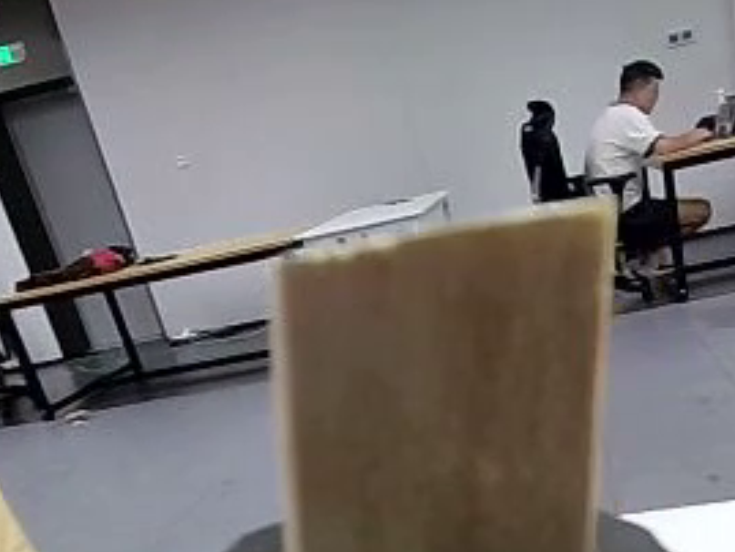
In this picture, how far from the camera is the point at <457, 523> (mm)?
approximately 62mm
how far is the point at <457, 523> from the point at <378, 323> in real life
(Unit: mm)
approximately 17mm
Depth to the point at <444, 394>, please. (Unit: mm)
approximately 62mm
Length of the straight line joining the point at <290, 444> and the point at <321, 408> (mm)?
approximately 4mm
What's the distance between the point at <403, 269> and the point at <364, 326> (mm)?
approximately 5mm
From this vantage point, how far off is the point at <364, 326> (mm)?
approximately 63mm
